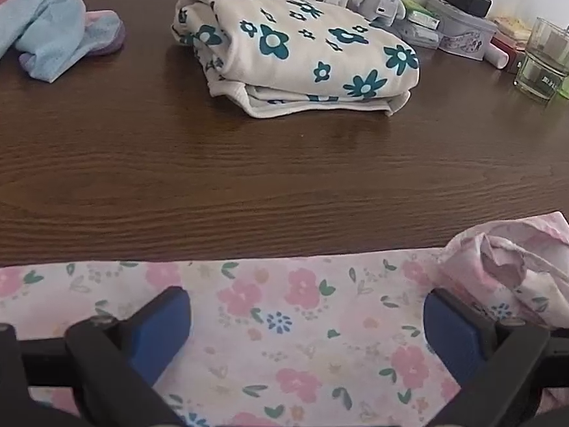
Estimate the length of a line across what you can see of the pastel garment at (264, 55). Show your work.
Actual span ~ 19.3 cm
Edges: (179, 41), (417, 80)
Span in pixels = sqrt((417 - 179)**2 + (80 - 41)**2) = 241 px
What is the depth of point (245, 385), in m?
0.144
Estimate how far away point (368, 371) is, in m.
0.160
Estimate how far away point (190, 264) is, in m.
0.177
